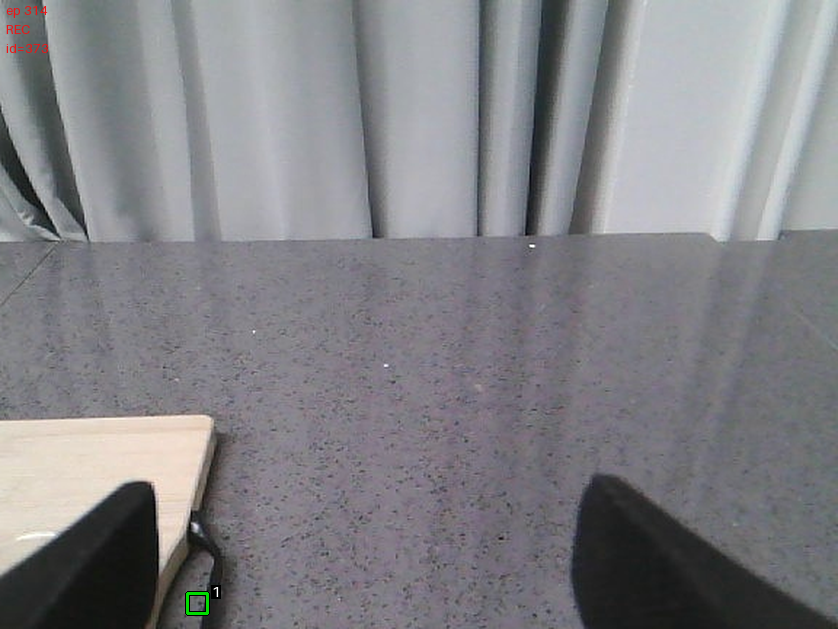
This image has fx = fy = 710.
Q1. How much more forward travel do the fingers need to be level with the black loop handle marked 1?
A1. Roughly 18.1 cm ahead of the tips.

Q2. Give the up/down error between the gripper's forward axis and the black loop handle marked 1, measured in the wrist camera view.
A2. Estimate: 17.3 cm down.

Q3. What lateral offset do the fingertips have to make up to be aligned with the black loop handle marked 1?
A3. 8.6 cm to the left, more or less.

